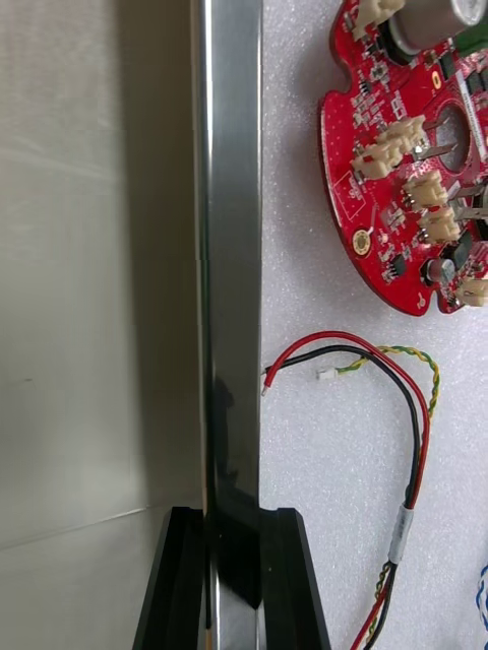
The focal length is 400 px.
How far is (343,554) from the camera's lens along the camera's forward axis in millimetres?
168

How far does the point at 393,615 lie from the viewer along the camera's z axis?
197 mm

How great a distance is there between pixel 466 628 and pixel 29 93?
32.7cm

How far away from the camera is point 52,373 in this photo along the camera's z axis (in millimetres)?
99

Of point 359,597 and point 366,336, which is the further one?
point 359,597

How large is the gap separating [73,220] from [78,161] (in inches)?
0.53

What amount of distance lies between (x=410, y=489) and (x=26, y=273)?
0.577ft

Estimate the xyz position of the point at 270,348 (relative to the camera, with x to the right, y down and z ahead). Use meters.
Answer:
(0.011, 0.008, 0.129)

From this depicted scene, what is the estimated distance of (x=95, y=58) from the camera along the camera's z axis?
89 millimetres

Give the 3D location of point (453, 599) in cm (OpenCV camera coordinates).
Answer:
(12.2, 15.3, 22.1)

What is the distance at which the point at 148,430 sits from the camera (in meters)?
0.115

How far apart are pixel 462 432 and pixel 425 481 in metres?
0.030

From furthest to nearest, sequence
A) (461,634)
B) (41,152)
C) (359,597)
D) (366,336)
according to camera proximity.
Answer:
(461,634)
(359,597)
(366,336)
(41,152)

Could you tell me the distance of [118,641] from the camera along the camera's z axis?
126 mm

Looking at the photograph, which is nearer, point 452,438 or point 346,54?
point 346,54

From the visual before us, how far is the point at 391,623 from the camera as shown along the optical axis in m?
0.197

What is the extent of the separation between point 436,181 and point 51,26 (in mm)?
115

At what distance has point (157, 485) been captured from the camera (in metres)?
0.120

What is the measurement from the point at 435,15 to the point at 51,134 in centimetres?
11.3

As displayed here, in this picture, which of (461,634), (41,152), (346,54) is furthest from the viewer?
(461,634)

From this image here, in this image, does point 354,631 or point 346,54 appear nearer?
point 346,54

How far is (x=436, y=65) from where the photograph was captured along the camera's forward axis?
129mm

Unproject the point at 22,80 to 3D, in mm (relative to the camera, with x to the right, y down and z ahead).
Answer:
(-45, -52, 84)
